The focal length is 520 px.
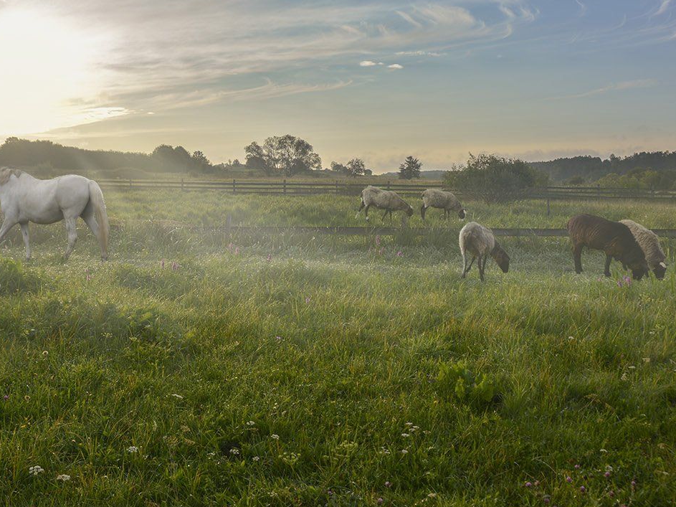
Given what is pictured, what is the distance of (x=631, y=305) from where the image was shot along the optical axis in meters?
7.48

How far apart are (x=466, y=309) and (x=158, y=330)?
424 centimetres

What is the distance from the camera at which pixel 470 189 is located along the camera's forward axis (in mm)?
8819

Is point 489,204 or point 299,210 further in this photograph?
point 299,210

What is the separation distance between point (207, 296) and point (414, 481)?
182 inches

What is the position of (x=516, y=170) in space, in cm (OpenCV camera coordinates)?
(273, -128, 850)

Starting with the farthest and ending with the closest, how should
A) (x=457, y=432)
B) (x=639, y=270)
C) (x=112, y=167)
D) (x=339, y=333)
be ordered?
(x=112, y=167)
(x=639, y=270)
(x=339, y=333)
(x=457, y=432)

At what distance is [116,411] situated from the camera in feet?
14.2

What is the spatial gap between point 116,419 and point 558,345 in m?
4.92

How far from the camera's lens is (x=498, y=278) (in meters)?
8.47

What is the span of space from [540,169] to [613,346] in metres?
3.10

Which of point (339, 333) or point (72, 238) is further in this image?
point (72, 238)

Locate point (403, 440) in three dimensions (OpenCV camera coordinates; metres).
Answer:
(0.52, 1.52, 4.24)

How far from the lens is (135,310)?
5.99 meters

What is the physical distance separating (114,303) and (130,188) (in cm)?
465

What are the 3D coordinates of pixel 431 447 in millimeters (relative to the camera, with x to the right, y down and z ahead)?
(703, 1490, 4039)

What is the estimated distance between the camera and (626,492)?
3733mm

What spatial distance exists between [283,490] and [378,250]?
670 centimetres

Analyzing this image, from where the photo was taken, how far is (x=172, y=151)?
29.1 ft

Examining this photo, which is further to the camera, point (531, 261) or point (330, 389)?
point (531, 261)

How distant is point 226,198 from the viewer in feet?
37.1

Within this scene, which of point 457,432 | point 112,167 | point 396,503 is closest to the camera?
point 396,503

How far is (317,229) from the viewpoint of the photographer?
35.1 feet
